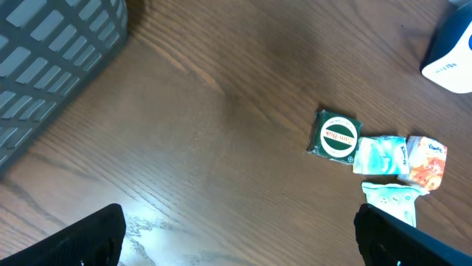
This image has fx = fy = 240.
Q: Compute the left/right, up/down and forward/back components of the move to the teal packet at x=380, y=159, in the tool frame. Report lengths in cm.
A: right by 20.0 cm, down by 10.6 cm and forward by 21.2 cm
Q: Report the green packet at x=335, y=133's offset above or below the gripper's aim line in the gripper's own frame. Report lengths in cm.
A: down by 7.3 cm
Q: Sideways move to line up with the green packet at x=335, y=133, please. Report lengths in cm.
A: right by 13.4 cm
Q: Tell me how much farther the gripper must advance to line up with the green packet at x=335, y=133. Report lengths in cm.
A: 22.6 cm
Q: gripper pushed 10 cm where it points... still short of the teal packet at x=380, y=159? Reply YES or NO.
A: YES
